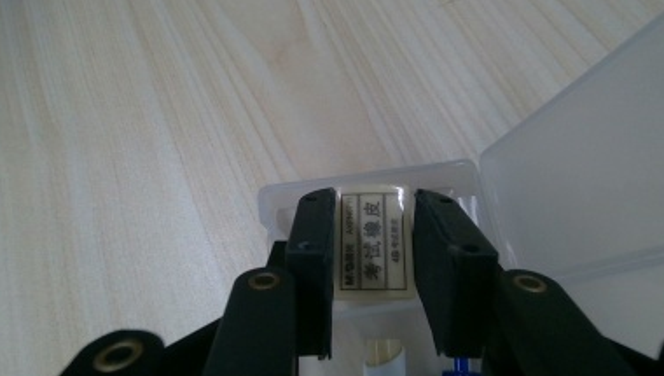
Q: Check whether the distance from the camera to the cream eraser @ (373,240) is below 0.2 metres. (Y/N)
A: Y.
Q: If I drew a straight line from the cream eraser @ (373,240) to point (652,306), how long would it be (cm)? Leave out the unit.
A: 7.2
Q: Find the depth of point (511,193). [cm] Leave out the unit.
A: 13.4
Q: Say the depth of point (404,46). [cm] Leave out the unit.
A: 16.5
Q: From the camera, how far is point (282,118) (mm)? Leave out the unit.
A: 155
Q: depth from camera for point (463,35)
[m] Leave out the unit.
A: 0.166
